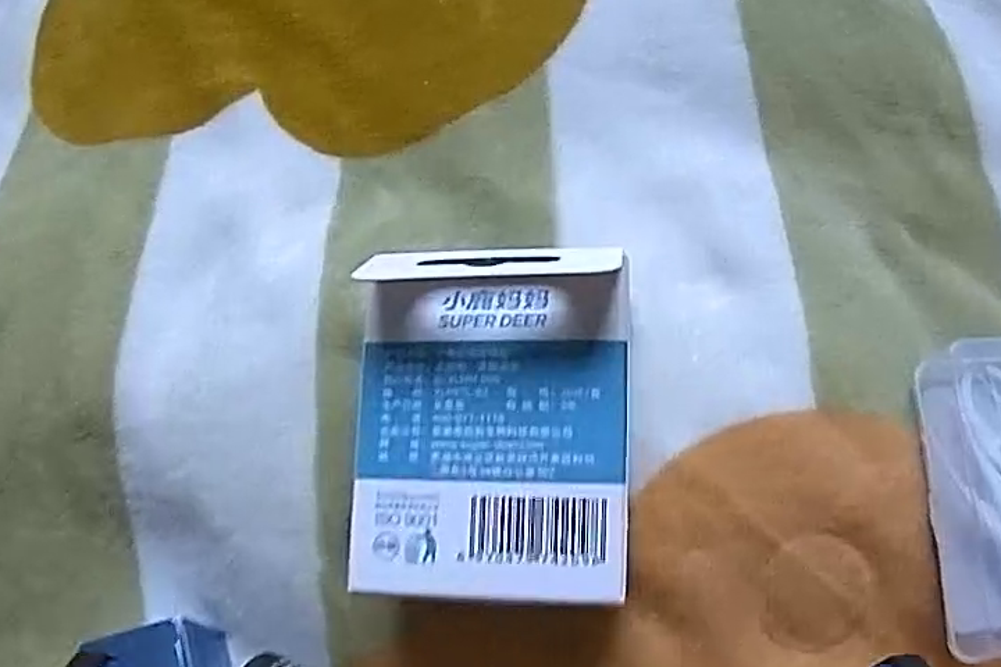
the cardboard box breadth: 0.065 meters
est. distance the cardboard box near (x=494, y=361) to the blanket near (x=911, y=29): 0.185 meters
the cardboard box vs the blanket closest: the cardboard box
